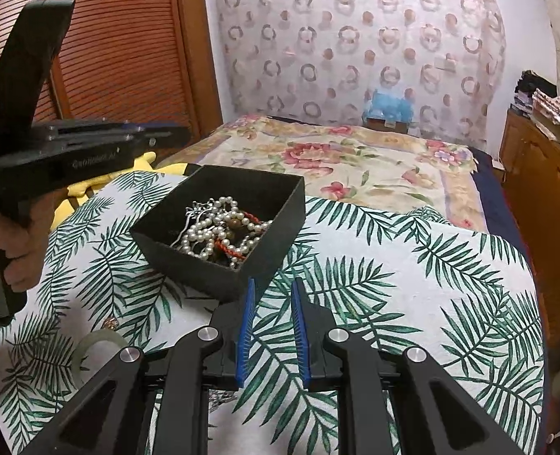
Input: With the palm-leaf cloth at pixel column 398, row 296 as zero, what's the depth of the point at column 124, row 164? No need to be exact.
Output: -3 inches.
